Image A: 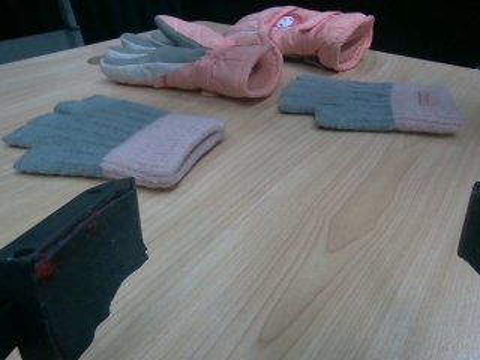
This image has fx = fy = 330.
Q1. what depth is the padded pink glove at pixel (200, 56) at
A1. The camera is 32.4 cm from the padded pink glove at pixel (200, 56).

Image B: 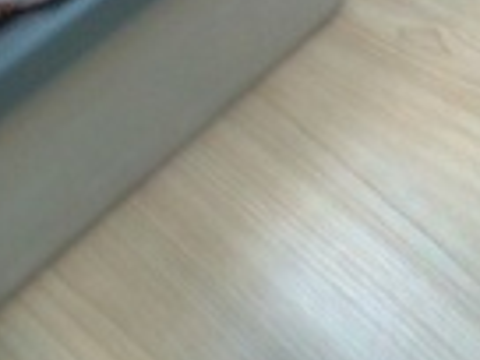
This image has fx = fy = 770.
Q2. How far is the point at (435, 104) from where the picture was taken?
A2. Close to 27.7 cm.

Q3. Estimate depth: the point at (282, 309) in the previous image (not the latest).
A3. That's 14.0 cm.

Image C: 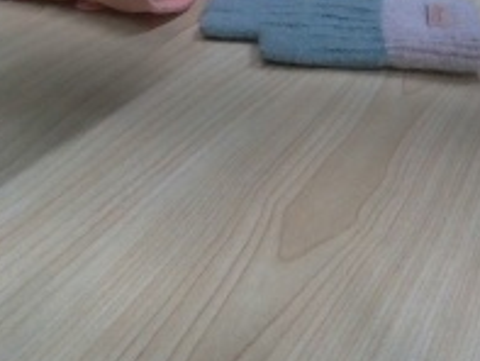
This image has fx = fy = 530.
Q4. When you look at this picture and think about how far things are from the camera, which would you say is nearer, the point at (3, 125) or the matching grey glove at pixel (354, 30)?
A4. The closer one is the point at (3, 125).

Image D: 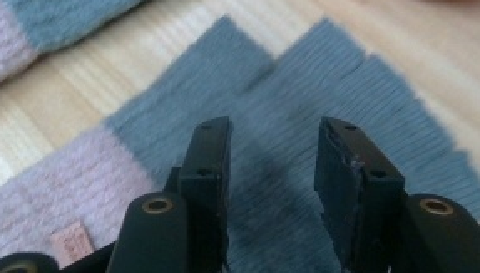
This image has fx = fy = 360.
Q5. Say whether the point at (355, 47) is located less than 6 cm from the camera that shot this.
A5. No.

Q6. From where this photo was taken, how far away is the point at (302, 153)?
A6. Roughly 11.0 cm.

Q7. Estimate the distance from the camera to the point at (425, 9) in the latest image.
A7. The depth is 16.4 cm.

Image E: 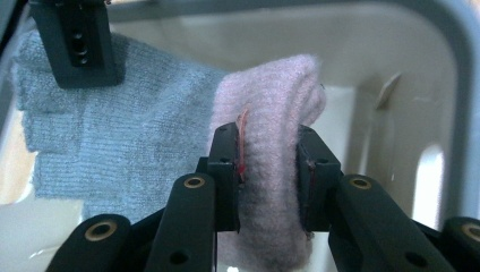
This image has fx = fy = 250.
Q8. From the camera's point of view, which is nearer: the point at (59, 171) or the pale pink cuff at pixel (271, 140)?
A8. It's the pale pink cuff at pixel (271, 140).

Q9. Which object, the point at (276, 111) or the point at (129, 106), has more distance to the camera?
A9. The more distant is the point at (129, 106).

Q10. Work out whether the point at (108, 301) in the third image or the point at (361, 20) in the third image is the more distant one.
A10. The point at (361, 20) in the third image is further.

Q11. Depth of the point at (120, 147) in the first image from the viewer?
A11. The point at (120, 147) in the first image sits about 23.1 cm away.

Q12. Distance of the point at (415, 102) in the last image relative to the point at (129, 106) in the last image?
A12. Best guess: 13.7 cm.

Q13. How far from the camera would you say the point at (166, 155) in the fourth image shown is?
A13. 11.5 cm, roughly.

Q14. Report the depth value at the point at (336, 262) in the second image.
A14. Roughly 24.4 cm.

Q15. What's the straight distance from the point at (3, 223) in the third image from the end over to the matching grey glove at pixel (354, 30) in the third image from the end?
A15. Roughly 20.7 cm.

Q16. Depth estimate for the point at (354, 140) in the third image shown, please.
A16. I'd estimate 22.9 cm.

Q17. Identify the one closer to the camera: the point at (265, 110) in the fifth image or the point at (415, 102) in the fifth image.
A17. The point at (265, 110) in the fifth image is closer.

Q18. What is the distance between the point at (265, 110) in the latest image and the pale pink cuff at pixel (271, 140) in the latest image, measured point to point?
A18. I get 1.3 cm.

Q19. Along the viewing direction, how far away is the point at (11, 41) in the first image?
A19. I'd estimate 142.8 cm.

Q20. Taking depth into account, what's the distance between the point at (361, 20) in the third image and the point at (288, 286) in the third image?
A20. Looks like 19.0 cm.

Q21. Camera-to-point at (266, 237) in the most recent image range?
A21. That's 8.5 cm.

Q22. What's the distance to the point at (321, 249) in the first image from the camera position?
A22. I'd estimate 16.6 cm.

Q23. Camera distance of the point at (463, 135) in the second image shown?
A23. Approximately 26.7 cm.

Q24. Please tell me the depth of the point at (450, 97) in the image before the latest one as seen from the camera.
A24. It's 14.8 cm away.

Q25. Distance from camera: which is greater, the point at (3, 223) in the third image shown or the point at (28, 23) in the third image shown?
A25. The more distant is the point at (28, 23) in the third image shown.

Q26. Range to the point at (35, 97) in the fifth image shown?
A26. About 11.6 cm from the camera.

